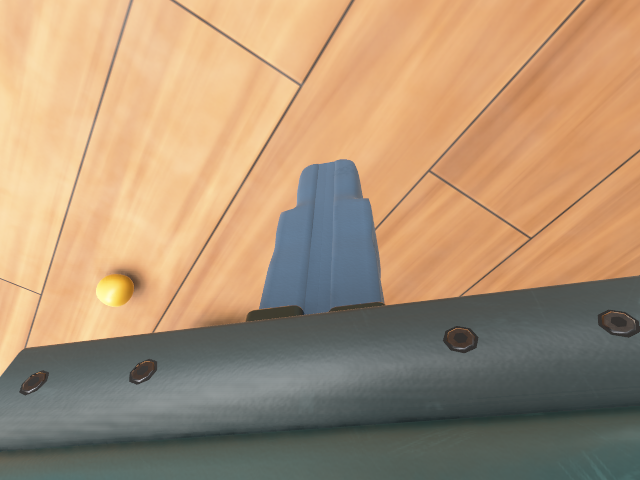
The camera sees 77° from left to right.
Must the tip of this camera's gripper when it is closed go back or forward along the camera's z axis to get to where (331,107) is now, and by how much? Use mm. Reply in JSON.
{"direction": "forward", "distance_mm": 173}

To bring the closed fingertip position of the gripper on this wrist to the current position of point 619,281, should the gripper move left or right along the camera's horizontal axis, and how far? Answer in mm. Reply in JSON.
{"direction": "right", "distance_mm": 40}

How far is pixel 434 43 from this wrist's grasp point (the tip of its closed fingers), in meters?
0.20

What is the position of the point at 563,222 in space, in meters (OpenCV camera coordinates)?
(0.228, -0.016, 0.379)

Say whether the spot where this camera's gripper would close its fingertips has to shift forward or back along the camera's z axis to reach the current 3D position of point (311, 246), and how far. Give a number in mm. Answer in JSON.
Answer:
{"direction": "back", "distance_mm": 45}

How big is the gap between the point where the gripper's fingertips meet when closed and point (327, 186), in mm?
21

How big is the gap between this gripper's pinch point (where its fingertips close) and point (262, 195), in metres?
0.23

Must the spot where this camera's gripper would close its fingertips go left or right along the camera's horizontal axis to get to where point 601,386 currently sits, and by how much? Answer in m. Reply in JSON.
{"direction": "right", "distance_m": 0.029}

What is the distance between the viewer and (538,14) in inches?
10.99

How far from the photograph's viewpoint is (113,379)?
6.6cm

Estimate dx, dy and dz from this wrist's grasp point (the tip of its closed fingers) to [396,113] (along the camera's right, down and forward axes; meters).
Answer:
(0.057, -0.081, 0.173)

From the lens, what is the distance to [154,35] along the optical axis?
0.978 feet

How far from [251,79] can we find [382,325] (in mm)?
293

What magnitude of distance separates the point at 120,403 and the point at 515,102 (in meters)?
0.34

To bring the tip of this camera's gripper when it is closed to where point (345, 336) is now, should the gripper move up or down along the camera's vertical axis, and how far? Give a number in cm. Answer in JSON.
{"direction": "down", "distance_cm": 3.5}

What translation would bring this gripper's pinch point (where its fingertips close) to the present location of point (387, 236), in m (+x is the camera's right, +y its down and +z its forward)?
(0.062, 0.017, 0.247)

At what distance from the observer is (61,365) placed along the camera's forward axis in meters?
0.07

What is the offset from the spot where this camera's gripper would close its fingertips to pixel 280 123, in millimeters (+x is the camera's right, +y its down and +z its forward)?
(-37, -76, 183)

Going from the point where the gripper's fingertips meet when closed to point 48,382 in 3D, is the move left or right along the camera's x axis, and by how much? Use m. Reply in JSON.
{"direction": "left", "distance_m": 0.051}

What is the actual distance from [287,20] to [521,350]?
294mm
